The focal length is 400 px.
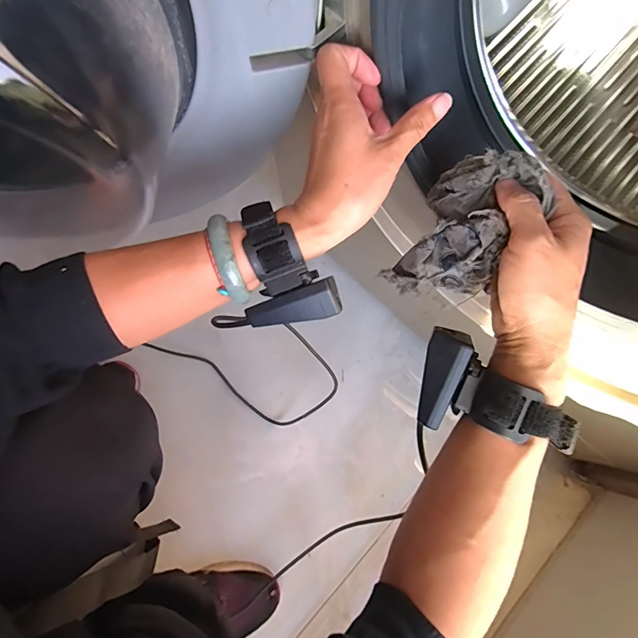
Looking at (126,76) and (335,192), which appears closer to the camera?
(126,76)

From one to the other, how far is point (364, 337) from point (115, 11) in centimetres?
51.5

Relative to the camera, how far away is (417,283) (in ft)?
0.993

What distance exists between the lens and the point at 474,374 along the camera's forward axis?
0.891 ft

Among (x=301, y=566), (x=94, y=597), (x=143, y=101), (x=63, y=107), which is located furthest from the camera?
(x=301, y=566)

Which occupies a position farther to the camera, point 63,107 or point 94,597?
point 94,597

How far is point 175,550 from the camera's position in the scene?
0.562 m

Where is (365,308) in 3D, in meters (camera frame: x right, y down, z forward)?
(0.076, -0.016, 0.646)

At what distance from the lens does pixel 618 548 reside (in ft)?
1.610

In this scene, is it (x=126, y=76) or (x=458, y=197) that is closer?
(x=126, y=76)

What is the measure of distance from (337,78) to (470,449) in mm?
258

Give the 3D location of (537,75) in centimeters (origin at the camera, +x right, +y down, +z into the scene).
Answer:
(24.8, -27.4, 44.4)

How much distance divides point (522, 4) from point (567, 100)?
0.120m

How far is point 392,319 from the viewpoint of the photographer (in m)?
0.629

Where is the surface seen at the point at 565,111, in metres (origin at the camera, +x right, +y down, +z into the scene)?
(0.284, -0.239, 0.452)

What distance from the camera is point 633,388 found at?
35.0cm

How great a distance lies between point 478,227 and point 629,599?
472 millimetres

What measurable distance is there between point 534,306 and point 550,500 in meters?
0.506

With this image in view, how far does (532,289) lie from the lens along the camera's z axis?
9.18 inches

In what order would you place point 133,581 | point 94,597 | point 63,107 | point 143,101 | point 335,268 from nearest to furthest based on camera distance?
1. point 63,107
2. point 143,101
3. point 94,597
4. point 133,581
5. point 335,268

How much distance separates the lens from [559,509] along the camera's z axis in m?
0.589

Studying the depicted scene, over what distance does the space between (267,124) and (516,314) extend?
24.7 centimetres

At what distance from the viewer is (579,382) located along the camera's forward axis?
1.263 ft
